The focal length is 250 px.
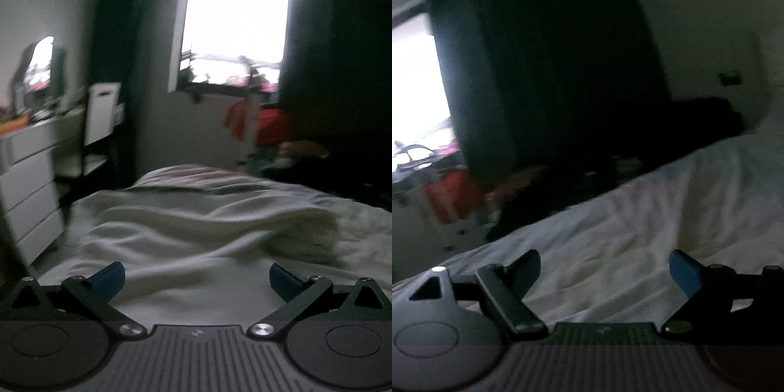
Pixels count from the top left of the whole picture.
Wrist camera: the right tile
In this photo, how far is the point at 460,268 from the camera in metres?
0.611

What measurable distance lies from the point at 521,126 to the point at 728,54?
1.361 m

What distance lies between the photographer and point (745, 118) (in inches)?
49.24

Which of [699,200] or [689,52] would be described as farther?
[689,52]

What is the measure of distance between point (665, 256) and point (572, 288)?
17.2cm

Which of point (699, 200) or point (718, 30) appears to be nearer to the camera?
point (699, 200)

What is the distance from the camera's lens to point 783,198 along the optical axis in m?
0.417

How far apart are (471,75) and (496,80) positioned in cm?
18.4

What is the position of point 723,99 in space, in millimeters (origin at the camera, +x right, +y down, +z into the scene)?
(847, -617, 1365)

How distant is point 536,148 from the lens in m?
1.648

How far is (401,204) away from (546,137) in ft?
3.959

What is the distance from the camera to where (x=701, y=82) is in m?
1.488

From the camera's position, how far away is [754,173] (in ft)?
1.817

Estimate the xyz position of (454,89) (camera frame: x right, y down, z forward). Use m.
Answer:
(-0.904, -0.705, 1.431)

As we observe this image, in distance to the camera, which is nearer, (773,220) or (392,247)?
(773,220)

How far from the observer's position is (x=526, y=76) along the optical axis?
5.114 feet

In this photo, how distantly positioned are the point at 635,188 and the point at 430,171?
1117mm

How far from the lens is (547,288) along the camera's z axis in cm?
45.2

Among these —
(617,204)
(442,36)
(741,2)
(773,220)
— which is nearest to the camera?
(773,220)

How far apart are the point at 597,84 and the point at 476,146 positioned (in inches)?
36.84

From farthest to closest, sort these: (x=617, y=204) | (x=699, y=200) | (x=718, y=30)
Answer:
1. (x=718, y=30)
2. (x=617, y=204)
3. (x=699, y=200)

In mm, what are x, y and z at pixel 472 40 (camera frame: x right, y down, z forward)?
(-831, -1076, 1400)

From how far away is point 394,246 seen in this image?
1.532 m
